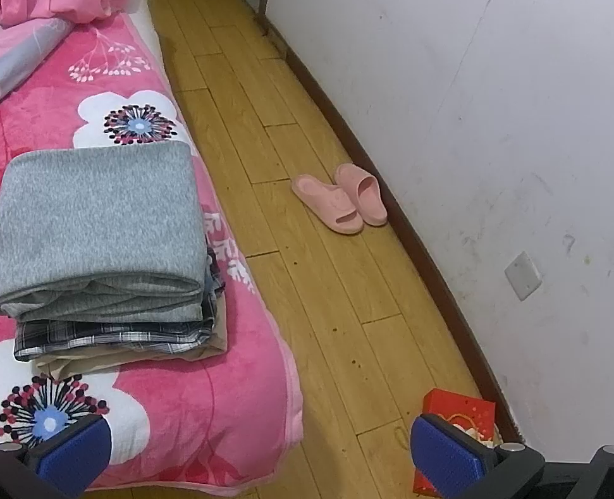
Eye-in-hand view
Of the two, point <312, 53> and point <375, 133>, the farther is point <312, 53>.
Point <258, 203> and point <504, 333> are 0.75 metres apart.
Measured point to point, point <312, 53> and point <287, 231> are 0.76 metres apart.
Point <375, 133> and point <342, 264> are 0.43 metres apart.
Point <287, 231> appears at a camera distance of 1.30 metres.
